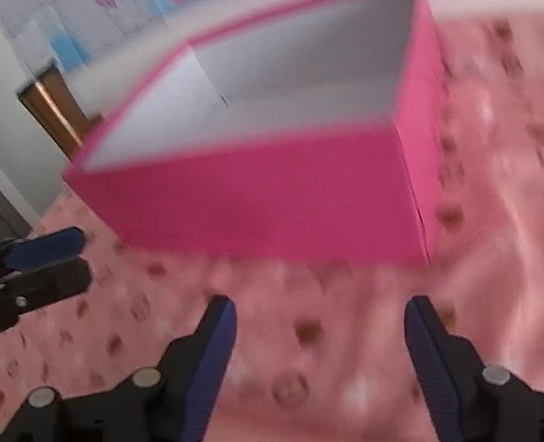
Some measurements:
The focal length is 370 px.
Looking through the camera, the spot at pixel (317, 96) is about 15 in away.
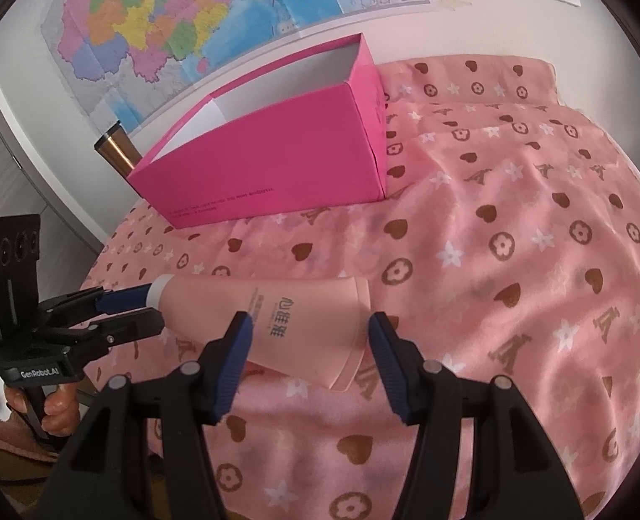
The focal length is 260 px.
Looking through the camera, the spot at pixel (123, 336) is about 5 in away.
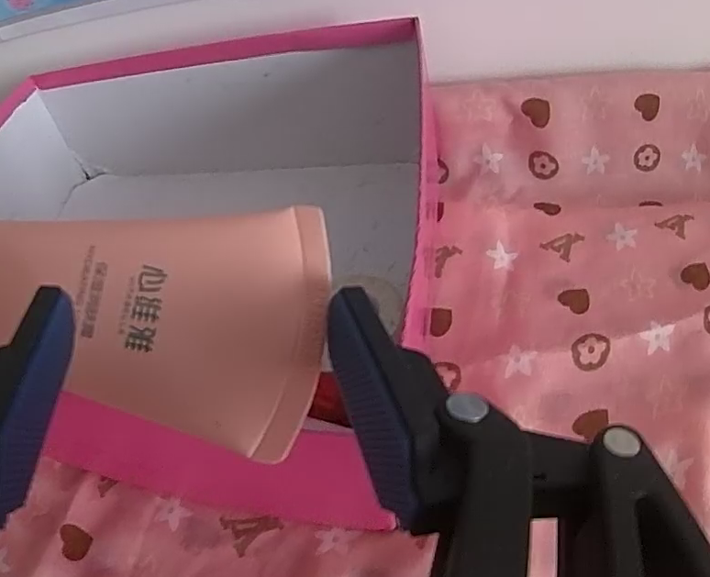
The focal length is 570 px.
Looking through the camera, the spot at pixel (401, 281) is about 12 in away.
